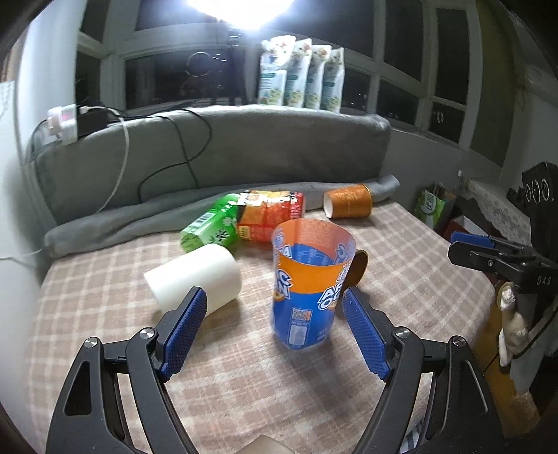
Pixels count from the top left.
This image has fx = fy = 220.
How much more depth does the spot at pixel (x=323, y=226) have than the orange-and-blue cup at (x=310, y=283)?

4.1 centimetres

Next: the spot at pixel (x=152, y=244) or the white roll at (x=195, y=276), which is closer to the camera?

The white roll at (x=195, y=276)

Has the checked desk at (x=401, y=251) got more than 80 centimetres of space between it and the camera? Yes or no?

No

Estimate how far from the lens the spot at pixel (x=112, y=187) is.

30.1 centimetres

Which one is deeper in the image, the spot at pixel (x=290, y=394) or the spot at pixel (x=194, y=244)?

The spot at pixel (x=194, y=244)

